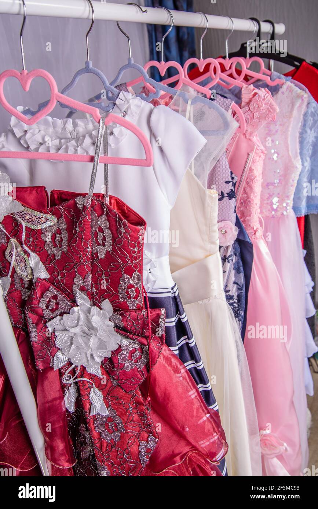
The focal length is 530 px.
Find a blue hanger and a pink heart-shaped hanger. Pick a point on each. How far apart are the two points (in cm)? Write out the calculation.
Blue hanger: pixel (129, 67), depth ≈ 116.7 cm
Pink heart-shaped hanger: pixel (163, 70), depth ≈ 127.7 cm
Difference in the image plane ≈ 8.0 cm
Depth difference = 127.7 - 116.7 = 11.0 cm
Distance = sqrt(difference in the image plane^2 + depth difference^2) = sqrt(8.0^2 + 11.0^2) = 13.6 cm
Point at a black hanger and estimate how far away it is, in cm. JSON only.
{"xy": [271, 53], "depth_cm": 149.2}
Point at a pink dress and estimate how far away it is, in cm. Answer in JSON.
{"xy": [264, 301], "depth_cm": 136.0}
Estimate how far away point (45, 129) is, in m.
1.097
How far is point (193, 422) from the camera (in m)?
1.002
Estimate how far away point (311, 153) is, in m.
1.487
